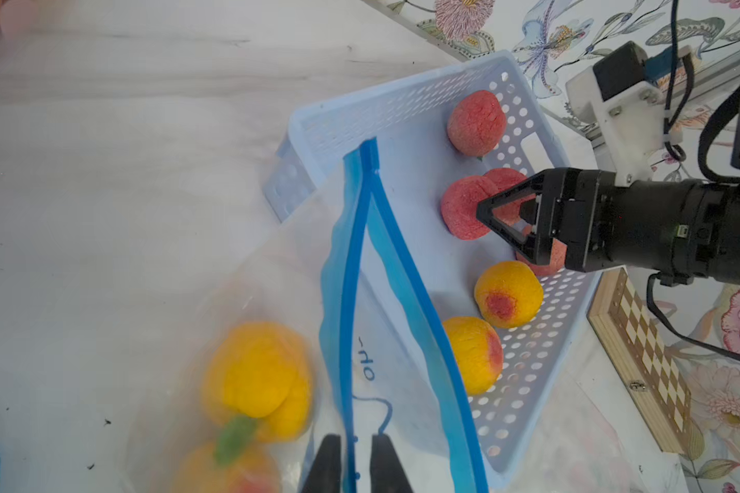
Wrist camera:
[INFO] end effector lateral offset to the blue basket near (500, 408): right by 112 mm
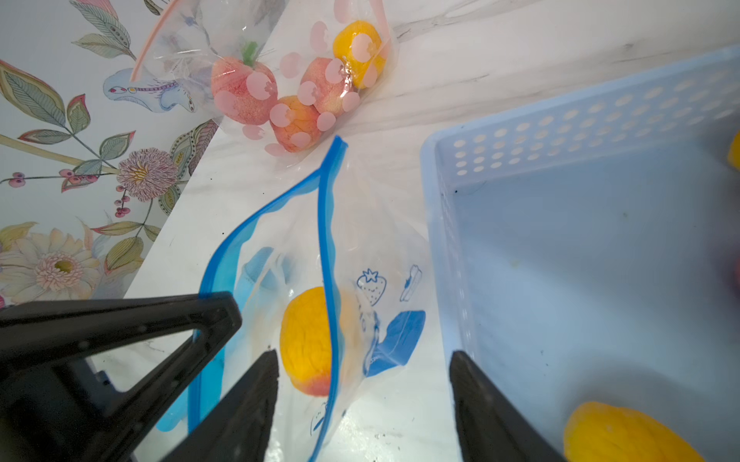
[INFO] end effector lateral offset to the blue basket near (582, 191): right by 182 mm
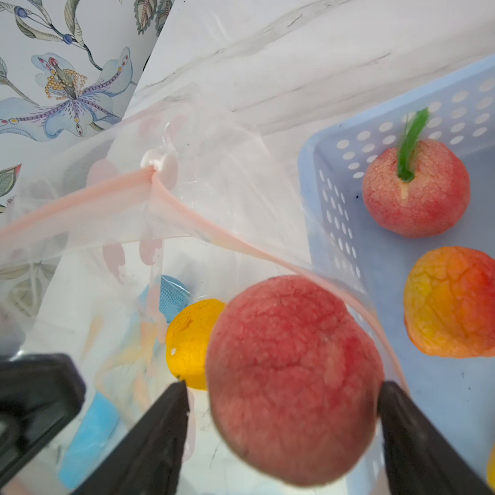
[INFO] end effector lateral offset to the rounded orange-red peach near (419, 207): right by 85 mm
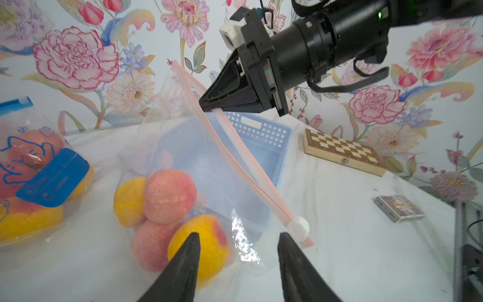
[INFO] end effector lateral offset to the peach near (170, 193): left by 78 mm
